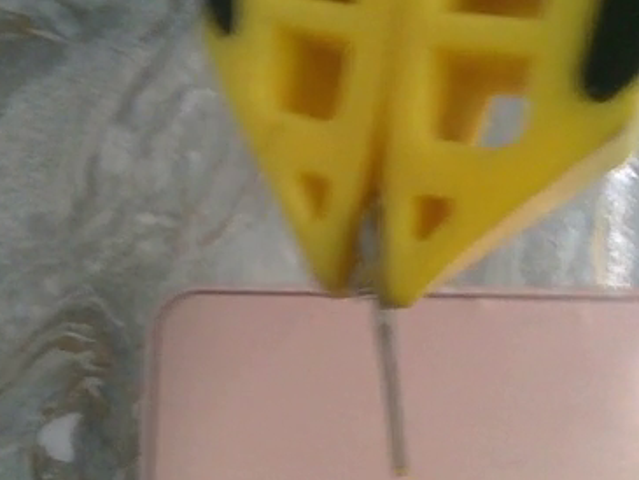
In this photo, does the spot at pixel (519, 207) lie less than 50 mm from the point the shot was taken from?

no

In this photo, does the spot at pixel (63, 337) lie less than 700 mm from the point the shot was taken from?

yes

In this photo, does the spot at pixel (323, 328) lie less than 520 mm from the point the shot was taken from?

yes

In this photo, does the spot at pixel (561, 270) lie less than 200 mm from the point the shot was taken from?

no

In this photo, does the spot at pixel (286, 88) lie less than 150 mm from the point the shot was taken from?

yes

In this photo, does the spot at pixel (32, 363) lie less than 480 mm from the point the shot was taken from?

yes

